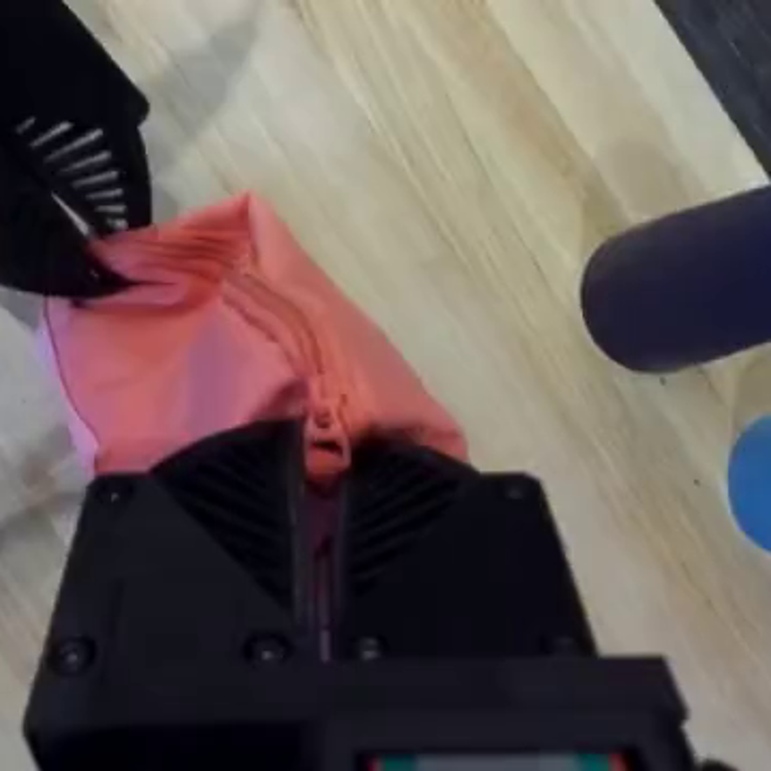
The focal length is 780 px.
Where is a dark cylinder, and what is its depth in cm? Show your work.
Position in the image: (750, 268)
Opposite edges: (720, 201), (766, 342)
Size in the image = √((766 − 720)² + (342 − 201)²) = 148 px
True size ≈ 6.1 cm
Distance from the camera = focal length × true size ÷ size in the image = 780 × 6.1 ÷ 148 = 32.1 cm
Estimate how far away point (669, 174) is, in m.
0.416
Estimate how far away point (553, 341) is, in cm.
39.3
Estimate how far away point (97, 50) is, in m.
0.213
